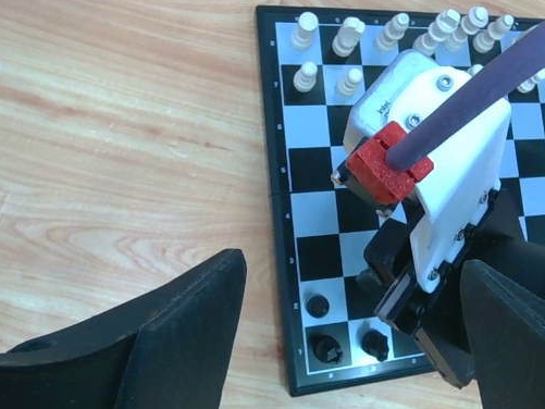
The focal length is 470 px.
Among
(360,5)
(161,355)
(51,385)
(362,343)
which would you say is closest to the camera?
(51,385)

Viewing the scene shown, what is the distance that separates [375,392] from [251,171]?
190 millimetres

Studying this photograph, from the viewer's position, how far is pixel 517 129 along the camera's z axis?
0.364 m

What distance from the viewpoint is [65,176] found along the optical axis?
0.341 m

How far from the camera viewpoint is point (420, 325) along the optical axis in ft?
0.578

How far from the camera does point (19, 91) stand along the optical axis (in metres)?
0.345

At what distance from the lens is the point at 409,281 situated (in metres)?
0.179

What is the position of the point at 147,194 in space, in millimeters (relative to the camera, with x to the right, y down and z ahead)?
(-85, -7, 346)

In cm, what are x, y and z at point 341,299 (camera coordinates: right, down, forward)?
(5.0, 6.8, 33.3)

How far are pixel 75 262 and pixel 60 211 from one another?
0.036 m

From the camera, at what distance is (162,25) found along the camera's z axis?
361 mm

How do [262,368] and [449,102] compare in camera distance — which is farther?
[262,368]

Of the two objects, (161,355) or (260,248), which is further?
(260,248)

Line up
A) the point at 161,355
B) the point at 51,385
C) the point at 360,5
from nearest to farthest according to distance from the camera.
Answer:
the point at 51,385
the point at 161,355
the point at 360,5

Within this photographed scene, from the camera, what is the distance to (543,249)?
0.180m

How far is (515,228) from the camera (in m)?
0.203

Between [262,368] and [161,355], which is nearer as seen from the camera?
[161,355]

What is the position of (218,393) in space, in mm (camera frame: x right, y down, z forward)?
(-14, 50, 128)

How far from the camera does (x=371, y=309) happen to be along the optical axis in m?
0.334

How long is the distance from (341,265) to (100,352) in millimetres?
272

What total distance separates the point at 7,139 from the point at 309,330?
0.238m

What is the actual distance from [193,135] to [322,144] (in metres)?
0.093
